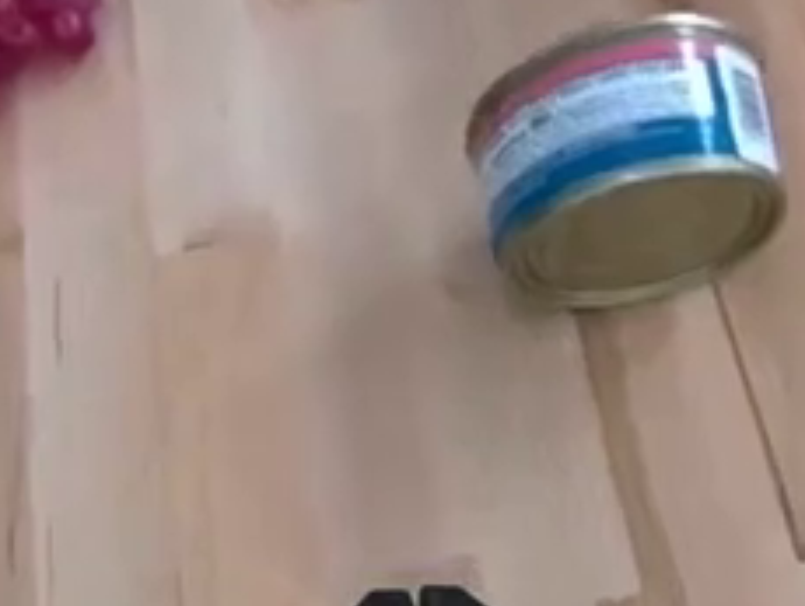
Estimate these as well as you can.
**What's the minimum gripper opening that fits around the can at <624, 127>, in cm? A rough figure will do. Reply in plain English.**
The true width of the can at <624, 127> is 7 centimeters.

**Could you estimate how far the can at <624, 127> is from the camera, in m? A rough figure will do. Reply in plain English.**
From the viewpoint of this photo, the can at <624, 127> is 0.29 meters away.

